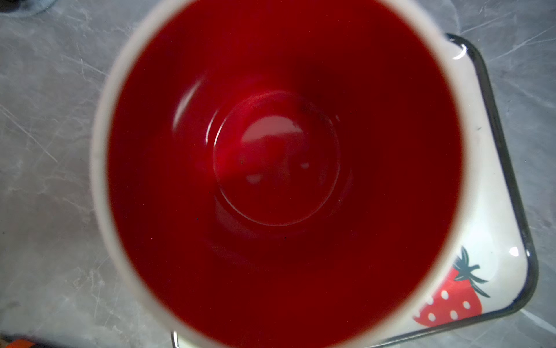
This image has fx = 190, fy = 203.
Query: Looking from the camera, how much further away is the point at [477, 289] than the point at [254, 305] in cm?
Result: 12.8
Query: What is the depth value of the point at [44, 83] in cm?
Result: 21.2
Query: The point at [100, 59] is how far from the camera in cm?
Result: 21.4
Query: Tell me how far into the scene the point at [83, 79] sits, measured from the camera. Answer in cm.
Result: 21.2
